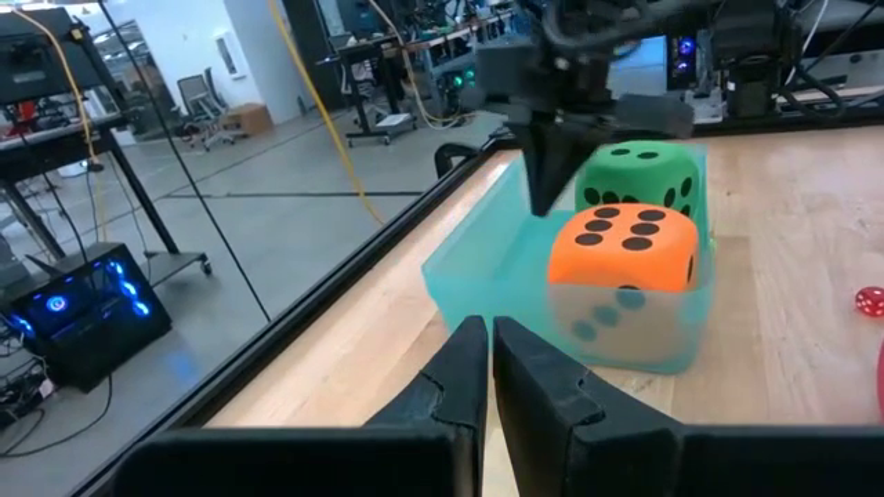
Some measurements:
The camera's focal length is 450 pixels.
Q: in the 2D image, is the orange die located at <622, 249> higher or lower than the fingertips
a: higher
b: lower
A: a
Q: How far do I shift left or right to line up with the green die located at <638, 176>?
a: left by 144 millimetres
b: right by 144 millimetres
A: b
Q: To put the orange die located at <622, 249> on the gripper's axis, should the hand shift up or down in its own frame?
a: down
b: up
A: a
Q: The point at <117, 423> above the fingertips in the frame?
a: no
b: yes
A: a
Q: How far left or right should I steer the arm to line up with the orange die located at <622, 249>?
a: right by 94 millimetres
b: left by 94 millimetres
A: a
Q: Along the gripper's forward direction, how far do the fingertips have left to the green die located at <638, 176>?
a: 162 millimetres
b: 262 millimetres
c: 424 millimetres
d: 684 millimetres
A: b
